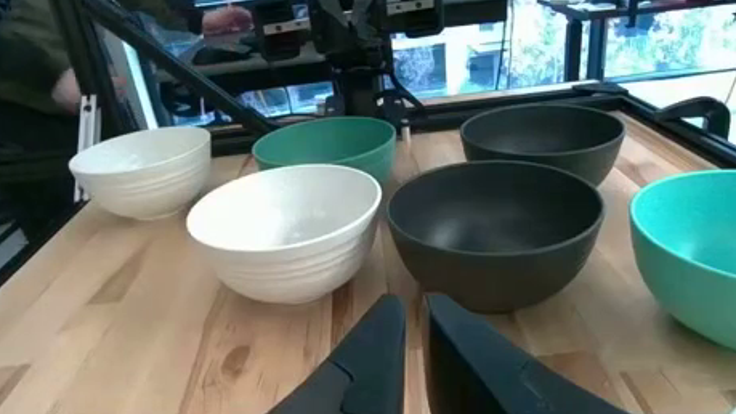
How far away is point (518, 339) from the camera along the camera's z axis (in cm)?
35.2

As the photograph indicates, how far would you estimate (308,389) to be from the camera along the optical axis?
0.065 metres

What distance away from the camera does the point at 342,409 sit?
2.36 inches

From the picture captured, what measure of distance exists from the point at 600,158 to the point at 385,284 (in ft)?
0.699

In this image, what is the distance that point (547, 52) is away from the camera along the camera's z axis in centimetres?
351.1

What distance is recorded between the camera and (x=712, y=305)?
0.282m

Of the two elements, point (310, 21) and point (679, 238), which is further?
point (310, 21)

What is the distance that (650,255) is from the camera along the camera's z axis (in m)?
0.308

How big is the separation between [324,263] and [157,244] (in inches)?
9.54

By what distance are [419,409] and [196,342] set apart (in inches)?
6.96

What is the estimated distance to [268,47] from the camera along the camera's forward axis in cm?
54.7

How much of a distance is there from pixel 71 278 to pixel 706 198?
543 mm

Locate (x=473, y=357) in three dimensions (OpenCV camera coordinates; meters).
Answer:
(0.015, 0.022, 0.075)

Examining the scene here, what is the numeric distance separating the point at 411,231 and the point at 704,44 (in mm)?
3940

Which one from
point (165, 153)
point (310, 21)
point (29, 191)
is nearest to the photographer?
point (310, 21)

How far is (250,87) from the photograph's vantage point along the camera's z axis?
108.6 cm

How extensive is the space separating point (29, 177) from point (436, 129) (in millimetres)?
605

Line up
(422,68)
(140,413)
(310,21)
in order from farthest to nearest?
(422,68) > (310,21) > (140,413)

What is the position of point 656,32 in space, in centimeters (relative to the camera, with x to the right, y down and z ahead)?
(190.1, -114.5, 347.9)

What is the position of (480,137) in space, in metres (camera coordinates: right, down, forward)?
(0.118, -0.073, 0.557)

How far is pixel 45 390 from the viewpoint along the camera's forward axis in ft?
1.162

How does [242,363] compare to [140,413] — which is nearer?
[140,413]

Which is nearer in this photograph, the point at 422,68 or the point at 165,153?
the point at 165,153
